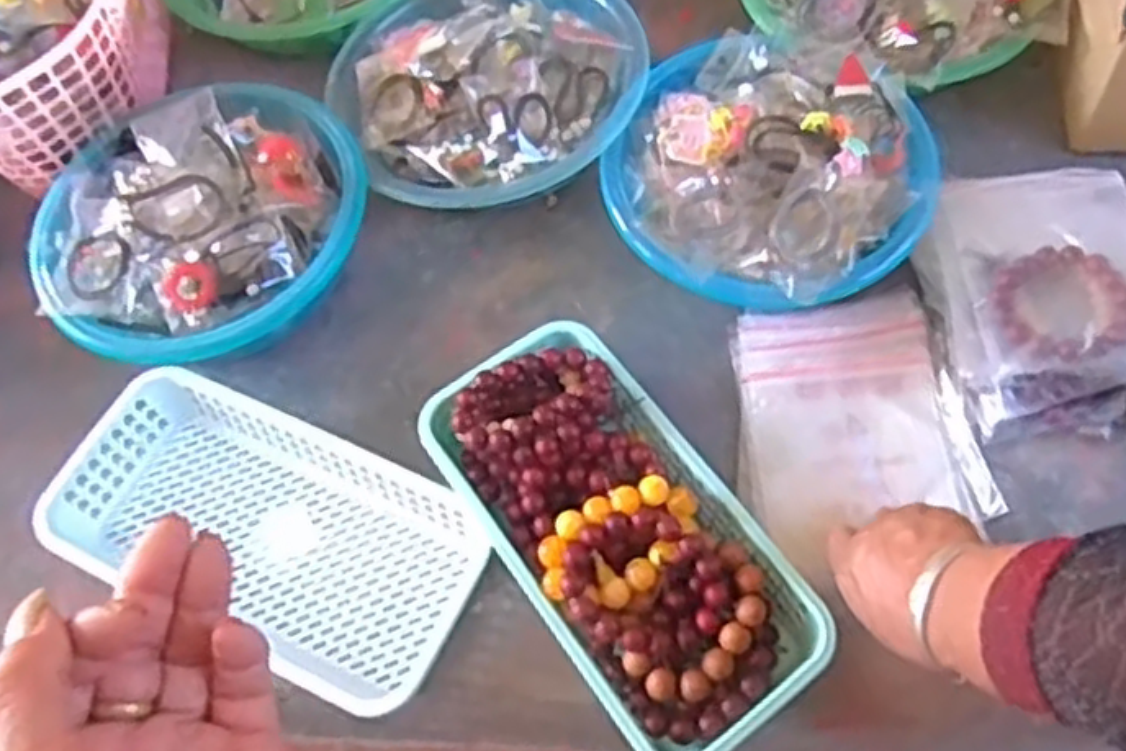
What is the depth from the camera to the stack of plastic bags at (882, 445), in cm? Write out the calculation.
Edge pixels: (743, 315), (822, 584)
Real size across the view ≈ 18.2 cm
Apparent size = √((822 - 743)² + (584 - 315)²) = 280 px
Focal length ≈ 1030 px
Depth = focal length · real size / apparent size = 1030 · 18.2 / 280 = 67.0 cm
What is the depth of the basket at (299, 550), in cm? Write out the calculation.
Edge pixels: (85, 437), (451, 634)
Real size across the view ≈ 25.7 cm
Apparent size = √((451 - 85)² + (634 - 437)²) = 416 px
Depth = focal length · real size / apparent size = 1030 · 25.7 / 416 = 63.6 cm
